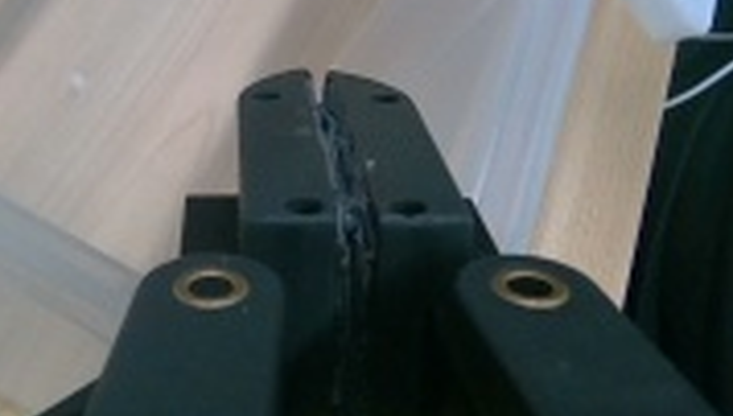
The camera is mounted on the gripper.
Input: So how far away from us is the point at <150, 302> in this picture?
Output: 75mm
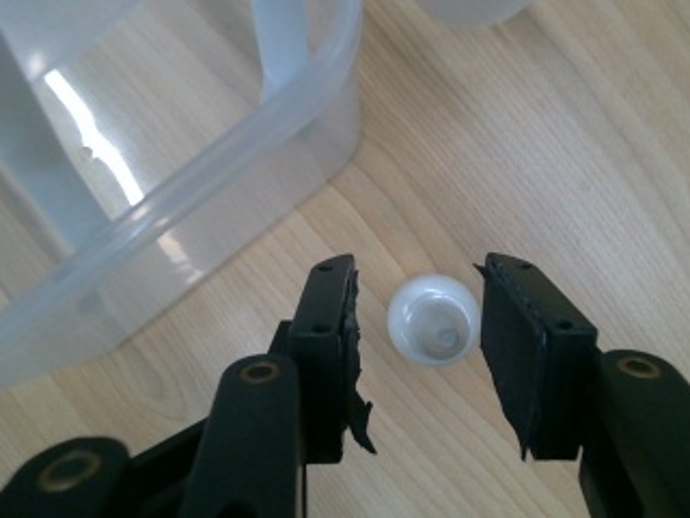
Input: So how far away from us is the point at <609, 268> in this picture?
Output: 194mm
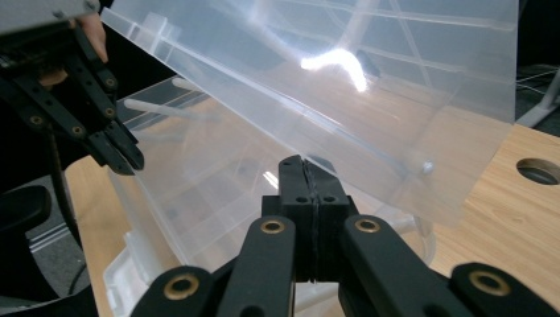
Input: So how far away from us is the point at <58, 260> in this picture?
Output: 1076mm
